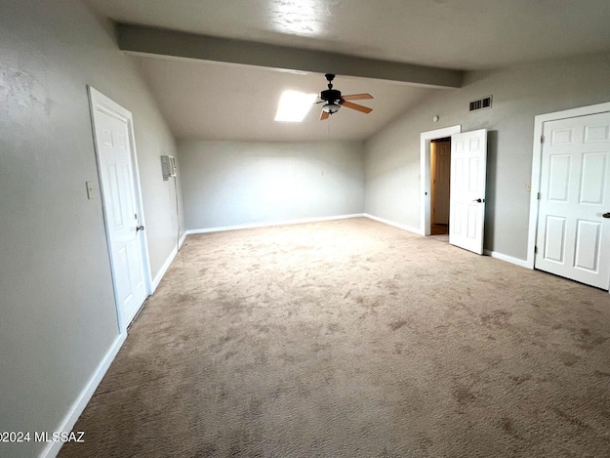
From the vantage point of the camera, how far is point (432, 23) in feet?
9.19

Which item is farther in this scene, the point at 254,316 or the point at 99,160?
the point at 254,316

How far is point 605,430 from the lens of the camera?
5.04 feet

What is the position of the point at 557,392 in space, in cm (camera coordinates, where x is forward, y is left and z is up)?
(180, -155, -100)

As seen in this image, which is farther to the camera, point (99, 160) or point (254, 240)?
point (254, 240)

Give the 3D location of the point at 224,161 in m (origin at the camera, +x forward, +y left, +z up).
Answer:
(7.05, 1.95, 1.64)

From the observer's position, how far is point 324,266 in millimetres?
4327

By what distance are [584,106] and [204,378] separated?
4.66 m

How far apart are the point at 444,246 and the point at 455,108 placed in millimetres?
2357

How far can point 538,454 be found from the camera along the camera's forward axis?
4.64 feet

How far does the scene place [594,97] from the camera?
3.18 m

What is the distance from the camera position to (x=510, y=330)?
2.49 metres

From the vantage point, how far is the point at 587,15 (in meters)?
2.46

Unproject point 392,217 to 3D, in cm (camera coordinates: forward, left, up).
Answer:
(713, -215, 29)

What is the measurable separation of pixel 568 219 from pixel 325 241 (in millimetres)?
3584

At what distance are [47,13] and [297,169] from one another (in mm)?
6162

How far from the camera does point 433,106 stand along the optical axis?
5.40m

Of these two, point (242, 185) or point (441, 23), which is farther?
point (242, 185)

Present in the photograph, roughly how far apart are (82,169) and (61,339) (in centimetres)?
114

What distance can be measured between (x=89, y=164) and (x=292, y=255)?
10.6ft

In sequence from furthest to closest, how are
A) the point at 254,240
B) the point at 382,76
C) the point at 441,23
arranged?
the point at 254,240 → the point at 382,76 → the point at 441,23

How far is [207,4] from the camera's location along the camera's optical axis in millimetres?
2472

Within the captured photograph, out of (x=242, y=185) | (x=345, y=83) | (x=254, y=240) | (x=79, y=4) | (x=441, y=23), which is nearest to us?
(x=79, y=4)
